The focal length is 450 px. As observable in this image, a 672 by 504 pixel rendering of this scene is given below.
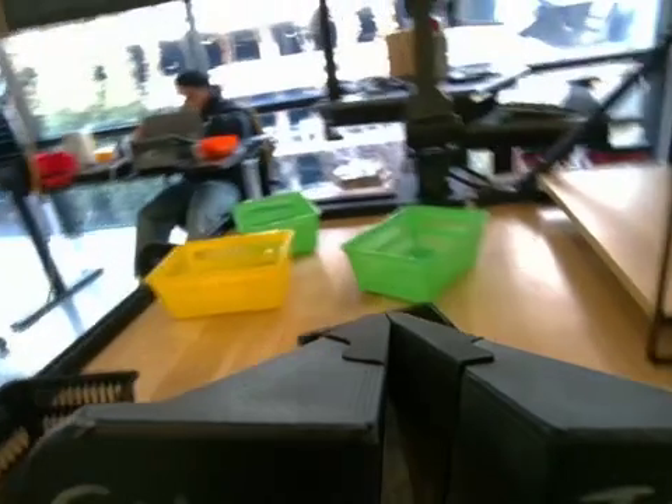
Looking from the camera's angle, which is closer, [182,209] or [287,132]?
[182,209]

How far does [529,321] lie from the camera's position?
425 mm

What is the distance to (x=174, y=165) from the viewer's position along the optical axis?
7.346ft

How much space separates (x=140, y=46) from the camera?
128.48 inches

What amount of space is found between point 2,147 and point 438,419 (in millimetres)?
2924

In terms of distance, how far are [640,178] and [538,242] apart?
0.177 m

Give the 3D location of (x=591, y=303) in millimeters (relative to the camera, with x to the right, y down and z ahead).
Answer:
(252, 50, 439)

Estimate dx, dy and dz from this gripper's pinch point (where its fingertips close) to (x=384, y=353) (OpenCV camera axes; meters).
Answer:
(-0.004, -0.003, -0.031)

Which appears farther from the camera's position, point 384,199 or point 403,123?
point 384,199

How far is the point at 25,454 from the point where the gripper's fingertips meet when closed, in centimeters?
38.0

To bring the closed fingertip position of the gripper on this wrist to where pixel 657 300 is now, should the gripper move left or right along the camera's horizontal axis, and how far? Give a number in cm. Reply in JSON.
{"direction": "right", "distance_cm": 23.1}

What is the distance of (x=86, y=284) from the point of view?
3.389 meters

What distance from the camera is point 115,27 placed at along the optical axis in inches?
127.43

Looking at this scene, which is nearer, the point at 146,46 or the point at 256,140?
the point at 256,140

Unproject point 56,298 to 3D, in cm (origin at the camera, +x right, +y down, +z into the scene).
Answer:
(-197.0, 33.1, 320.9)

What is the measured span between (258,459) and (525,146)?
43.97 inches

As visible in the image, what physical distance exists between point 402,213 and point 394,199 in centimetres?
18.8

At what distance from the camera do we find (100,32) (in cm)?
324.7

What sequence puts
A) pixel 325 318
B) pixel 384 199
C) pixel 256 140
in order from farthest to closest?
pixel 256 140, pixel 384 199, pixel 325 318

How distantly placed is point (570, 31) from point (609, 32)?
0.268 meters

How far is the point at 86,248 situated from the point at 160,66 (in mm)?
1784

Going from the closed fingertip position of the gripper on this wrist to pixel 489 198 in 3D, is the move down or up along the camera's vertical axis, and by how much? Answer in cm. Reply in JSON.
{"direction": "up", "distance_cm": 10.9}

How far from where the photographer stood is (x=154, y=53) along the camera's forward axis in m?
3.274

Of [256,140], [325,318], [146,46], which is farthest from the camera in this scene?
[146,46]

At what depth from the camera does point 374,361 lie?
7.3 centimetres

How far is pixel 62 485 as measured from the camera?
0.036 meters

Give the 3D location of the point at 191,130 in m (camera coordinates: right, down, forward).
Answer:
(-0.733, -0.613, 2.308)
